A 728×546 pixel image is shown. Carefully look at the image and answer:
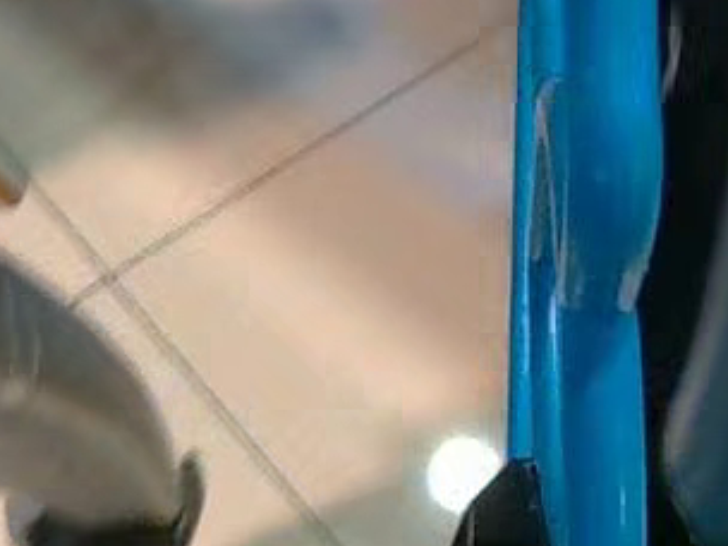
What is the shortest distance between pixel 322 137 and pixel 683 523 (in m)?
1.030

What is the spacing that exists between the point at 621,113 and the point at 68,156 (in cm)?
110.2

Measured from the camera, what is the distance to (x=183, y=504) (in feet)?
1.769

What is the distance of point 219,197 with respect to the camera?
1.059 m

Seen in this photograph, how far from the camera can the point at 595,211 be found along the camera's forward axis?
0.204ft

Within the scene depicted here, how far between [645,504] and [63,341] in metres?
0.380

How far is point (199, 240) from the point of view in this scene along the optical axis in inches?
40.76

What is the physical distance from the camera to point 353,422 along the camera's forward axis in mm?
897

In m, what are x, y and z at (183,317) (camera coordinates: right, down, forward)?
(-0.174, 0.045, 0.980)

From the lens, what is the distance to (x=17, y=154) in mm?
1105

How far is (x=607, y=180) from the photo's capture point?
6.0 centimetres

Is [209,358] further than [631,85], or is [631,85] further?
[209,358]

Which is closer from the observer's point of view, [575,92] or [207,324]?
[575,92]

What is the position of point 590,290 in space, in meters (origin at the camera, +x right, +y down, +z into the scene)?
(0.015, 0.001, 0.062)

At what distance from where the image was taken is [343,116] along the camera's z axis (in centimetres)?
110.2

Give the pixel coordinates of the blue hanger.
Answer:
(580,348)

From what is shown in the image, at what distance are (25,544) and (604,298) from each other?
0.525m
